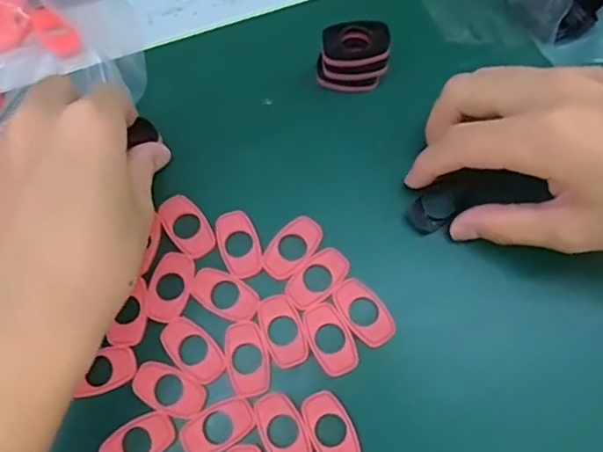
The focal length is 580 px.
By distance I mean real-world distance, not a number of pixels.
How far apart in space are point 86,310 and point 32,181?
0.048 m

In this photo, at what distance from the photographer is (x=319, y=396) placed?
0.250 meters

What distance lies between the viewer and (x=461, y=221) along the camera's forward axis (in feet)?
0.861

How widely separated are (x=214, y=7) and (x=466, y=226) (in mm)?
179

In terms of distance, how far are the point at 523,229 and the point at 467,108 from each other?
57 mm

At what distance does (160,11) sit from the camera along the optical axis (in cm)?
31.3

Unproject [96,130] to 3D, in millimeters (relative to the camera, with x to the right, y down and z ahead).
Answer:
(-75, -35, 212)

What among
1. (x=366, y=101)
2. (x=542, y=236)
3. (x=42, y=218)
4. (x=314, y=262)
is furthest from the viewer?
(x=366, y=101)

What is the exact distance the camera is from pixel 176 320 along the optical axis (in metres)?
0.261

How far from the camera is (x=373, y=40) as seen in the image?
0.893 ft

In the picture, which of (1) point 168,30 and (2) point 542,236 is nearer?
(2) point 542,236

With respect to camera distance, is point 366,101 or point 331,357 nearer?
point 331,357

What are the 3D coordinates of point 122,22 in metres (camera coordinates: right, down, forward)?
(-0.095, -0.109, 0.309)

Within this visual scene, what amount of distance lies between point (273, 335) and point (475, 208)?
10.6 cm

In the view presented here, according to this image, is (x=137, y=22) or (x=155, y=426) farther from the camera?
(x=137, y=22)

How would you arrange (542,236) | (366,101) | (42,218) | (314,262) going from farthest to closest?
(366,101) > (314,262) > (542,236) > (42,218)

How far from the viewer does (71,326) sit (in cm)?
19.4

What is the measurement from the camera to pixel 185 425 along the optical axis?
0.247 metres

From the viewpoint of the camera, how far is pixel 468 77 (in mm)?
249

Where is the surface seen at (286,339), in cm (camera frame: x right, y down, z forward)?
(-0.7, 5.0, 25.6)

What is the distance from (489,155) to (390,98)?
79 millimetres

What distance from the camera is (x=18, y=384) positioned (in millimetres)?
183

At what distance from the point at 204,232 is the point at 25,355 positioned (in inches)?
4.10
